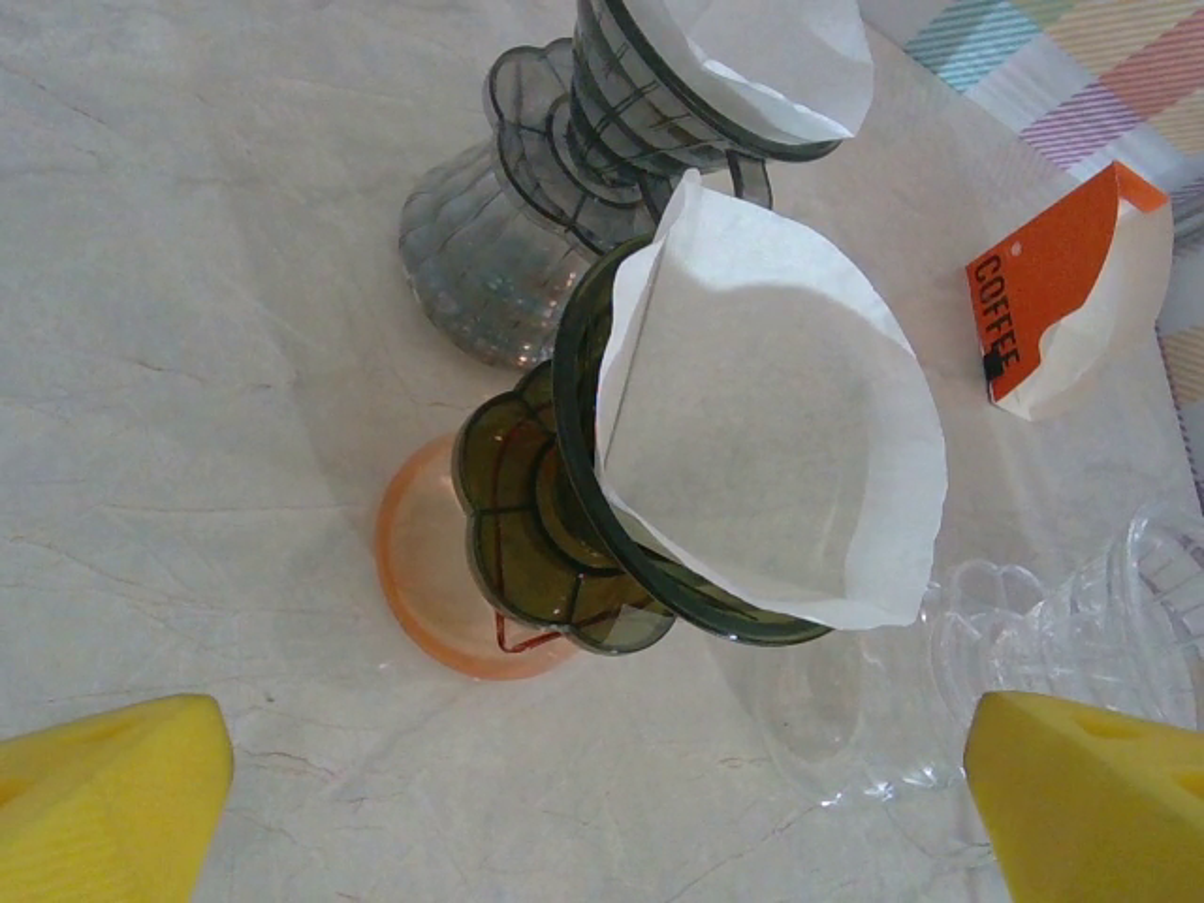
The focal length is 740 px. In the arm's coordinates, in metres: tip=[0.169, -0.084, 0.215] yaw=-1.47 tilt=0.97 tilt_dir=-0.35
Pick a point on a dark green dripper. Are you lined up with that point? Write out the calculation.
Dark green dripper: at (565, 518)
Where the gripper would land if lowered straight down: (281, 744)
Gap right in the image ≈ 0.056 m
Gap up in the image ≈ 0.065 m
Image right, in the arm's axes = (cos(yaw), sin(yaw)) = (cos(-1.47), sin(-1.47)) = (0.101, -0.995)
Image up, in the arm's axes = (-sin(yaw), cos(yaw)) = (0.995, 0.101)
Move = gap right · image right + gap up · image up = 0.056 · (0.101, -0.995) + 0.065 · (0.995, 0.101) = (0.070, -0.049) m
New position = tip + move = (0.169, -0.084) + (0.070, -0.049) = (0.239, -0.133) m
Distance to move = √(0.070² + (-0.049)²) = 0.085 m
Lined up (within 0.02 m)? 0.085 ≥ 0.02, so no
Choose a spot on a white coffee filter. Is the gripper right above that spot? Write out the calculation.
White coffee filter: at (772, 405)
Where the gripper would land if lowered straight down: (281, 744)
Gap right in the image ≈ 0.091 m
Gap up in the image ≈ 0.089 m
Image right, in the arm's axes = (cos(yaw), sin(yaw)) = (cos(-1.47), sin(-1.47)) = (0.101, -0.995)
Image up, in the arm's axes = (-sin(yaw), cos(yaw)) = (0.995, 0.101)
Move = gap right · image right + gap up · image up = 0.091 · (0.101, -0.995) + 0.089 · (0.995, 0.101) = (0.098, -0.082) m
New position = tip + move = (0.169, -0.084) + (0.098, -0.082) = (0.267, -0.166) m
Distance to move = √(0.098² + (-0.082)²) = 0.128 m
Lined up (within 0.02 m)? 0.128 ≥ 0.02, so no
